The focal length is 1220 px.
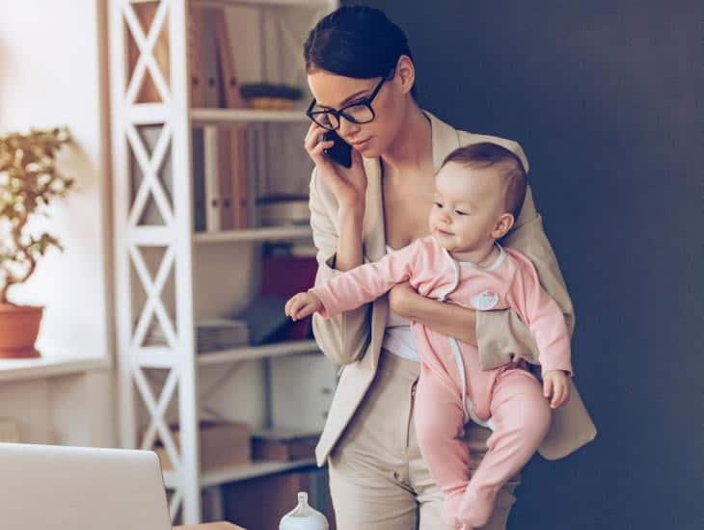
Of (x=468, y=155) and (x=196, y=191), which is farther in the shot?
(x=196, y=191)

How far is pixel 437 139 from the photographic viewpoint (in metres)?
2.38

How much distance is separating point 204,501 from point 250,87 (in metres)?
1.47

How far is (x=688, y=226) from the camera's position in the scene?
11.1ft

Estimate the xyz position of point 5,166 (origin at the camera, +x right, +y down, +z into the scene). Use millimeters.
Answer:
(-1137, -324, 4012)

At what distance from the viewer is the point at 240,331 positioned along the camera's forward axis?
4.27 metres

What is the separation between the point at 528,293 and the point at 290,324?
86.3 inches

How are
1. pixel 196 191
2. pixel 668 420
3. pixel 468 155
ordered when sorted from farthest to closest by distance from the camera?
pixel 196 191 → pixel 668 420 → pixel 468 155

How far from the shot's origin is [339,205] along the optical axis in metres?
2.39

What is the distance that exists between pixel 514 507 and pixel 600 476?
40 centimetres

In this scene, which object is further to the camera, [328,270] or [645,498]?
[645,498]

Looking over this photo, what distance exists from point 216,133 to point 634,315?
5.02ft

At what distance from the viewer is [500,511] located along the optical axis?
234 cm

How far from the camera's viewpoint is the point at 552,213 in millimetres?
3752

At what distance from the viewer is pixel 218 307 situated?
4.49m

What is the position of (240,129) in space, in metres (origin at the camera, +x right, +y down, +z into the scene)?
(-0.39, -0.47, 4.26)

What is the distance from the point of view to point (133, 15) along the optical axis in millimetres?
4051

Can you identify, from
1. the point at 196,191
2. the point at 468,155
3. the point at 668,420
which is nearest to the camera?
the point at 468,155

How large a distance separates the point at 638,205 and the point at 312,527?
1.96 m

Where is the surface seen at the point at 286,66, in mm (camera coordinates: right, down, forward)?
(-244, -742, 4578)

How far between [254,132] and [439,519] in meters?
2.26

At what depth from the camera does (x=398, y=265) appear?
2355 mm

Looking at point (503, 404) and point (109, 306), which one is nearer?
point (503, 404)
